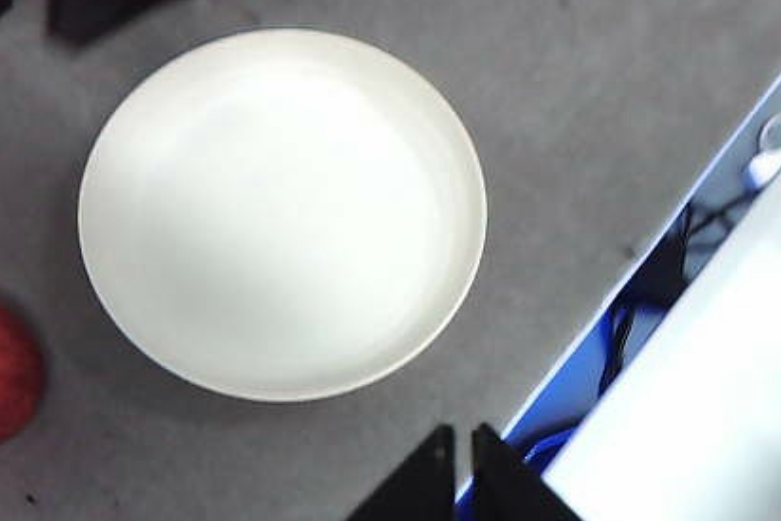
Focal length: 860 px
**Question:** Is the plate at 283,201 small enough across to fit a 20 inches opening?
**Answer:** yes

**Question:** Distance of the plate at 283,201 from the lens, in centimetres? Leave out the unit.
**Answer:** 44.8

